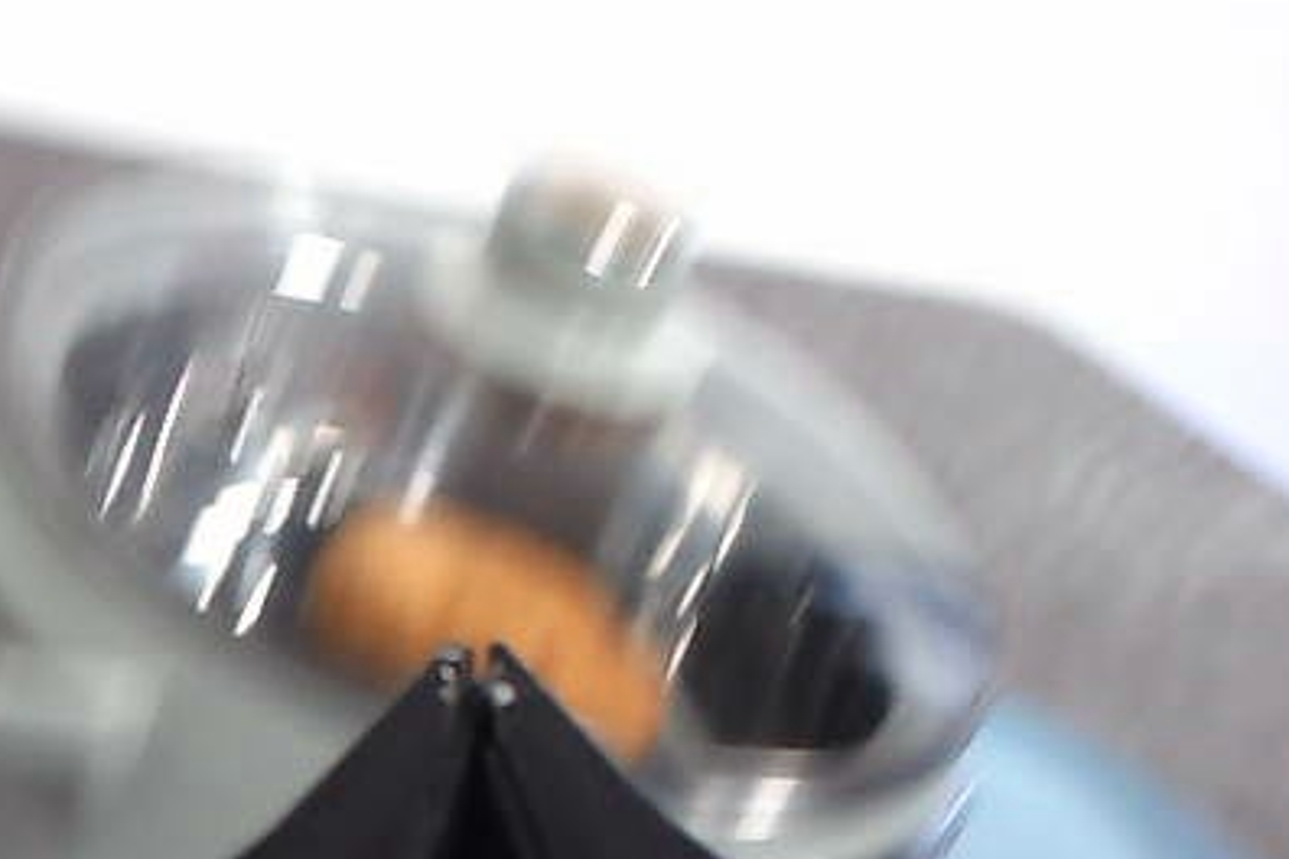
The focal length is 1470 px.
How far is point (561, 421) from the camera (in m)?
0.35
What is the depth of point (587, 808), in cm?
9.7
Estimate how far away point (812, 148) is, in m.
1.06
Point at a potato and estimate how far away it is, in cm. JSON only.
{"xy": [470, 603], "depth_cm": 35.2}
